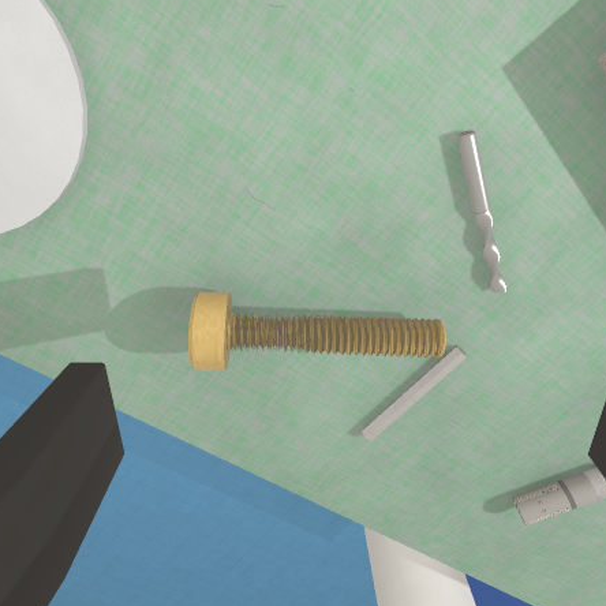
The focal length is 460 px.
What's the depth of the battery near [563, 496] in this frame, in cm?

The depth is 24.5 cm.

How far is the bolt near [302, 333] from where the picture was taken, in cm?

Somewhere near 18.1 cm.

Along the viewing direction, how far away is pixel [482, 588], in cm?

I'd estimate 166.6 cm.

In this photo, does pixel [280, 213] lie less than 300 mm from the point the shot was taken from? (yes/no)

Yes

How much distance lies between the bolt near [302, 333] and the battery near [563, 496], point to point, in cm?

17.3 cm

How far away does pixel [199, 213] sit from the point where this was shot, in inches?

I'd say 6.9 in.

